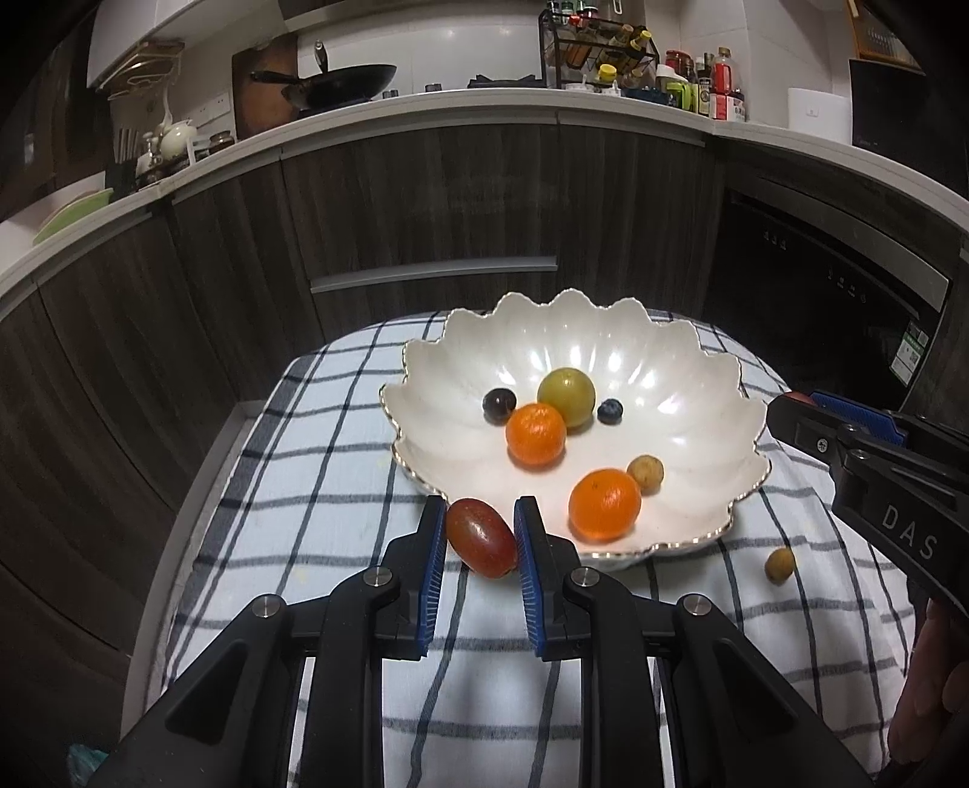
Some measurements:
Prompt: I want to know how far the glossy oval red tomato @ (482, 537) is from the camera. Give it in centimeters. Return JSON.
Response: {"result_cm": 10.6}

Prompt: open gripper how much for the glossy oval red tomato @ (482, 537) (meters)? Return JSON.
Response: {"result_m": 0.018}

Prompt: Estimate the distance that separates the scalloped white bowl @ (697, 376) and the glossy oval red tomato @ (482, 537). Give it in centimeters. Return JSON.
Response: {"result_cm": 26.9}

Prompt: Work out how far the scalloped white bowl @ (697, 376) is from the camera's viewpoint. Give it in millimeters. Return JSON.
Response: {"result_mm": 285}

